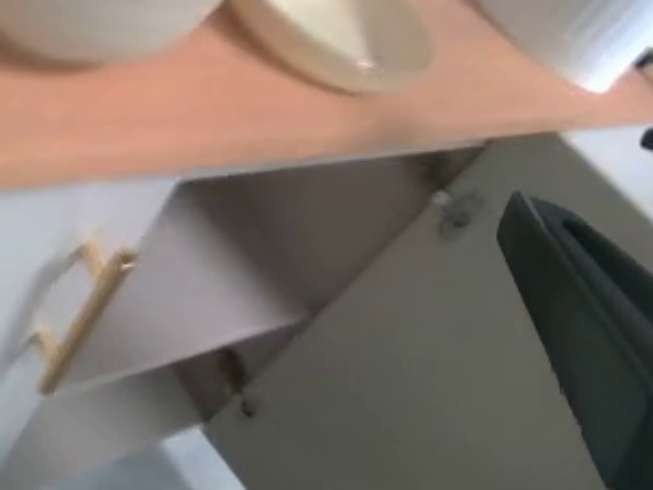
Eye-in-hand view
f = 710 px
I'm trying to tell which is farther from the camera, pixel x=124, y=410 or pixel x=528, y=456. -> Pixel x=124, y=410.
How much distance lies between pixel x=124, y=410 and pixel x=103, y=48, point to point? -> 0.741 metres.
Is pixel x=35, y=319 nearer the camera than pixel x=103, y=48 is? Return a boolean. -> False
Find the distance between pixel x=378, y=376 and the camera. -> 0.792 metres.
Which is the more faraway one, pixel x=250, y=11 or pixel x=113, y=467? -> Pixel x=113, y=467.
